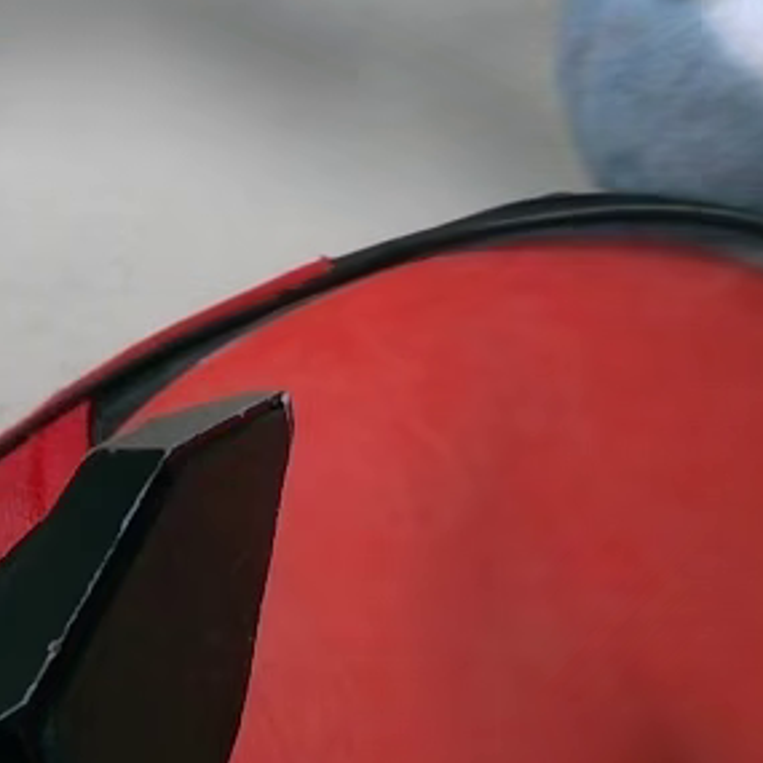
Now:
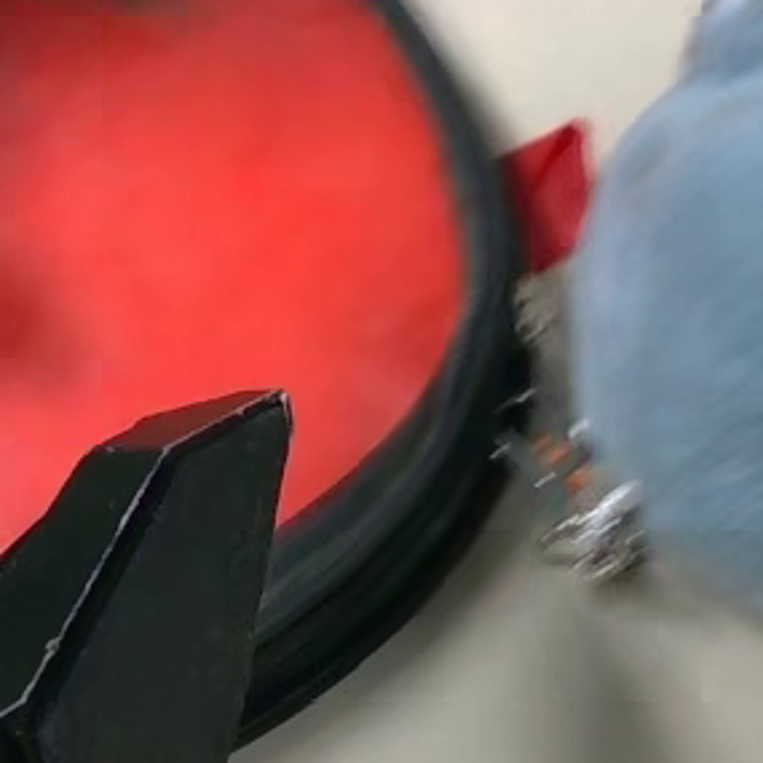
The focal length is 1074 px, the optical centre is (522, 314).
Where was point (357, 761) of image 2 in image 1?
out of view
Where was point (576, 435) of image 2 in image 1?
out of view
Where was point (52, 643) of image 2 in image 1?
on the gripper
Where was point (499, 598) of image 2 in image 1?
out of view
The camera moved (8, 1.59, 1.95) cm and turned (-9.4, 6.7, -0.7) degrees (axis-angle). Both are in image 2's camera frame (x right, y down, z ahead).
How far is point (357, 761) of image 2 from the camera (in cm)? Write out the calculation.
In image 1: out of view, so can't triangulate
Depth ≈ 14.1 cm
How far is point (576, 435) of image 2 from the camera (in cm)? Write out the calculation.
In image 1: out of view, so can't triangulate
Depth ≈ 15.9 cm
